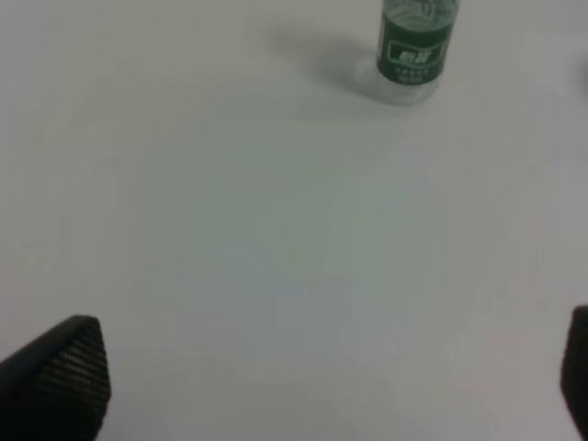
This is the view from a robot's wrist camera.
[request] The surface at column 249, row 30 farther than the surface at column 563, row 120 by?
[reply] Approx. 74 mm
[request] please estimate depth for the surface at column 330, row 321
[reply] Approx. 348 mm
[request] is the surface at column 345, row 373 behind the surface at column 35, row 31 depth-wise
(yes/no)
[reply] No
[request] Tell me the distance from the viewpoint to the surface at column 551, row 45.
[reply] Approx. 526 mm
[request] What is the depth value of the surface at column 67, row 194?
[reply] Approx. 410 mm
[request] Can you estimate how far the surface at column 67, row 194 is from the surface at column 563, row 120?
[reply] Approx. 395 mm
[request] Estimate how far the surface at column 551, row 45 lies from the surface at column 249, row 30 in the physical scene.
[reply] Approx. 284 mm
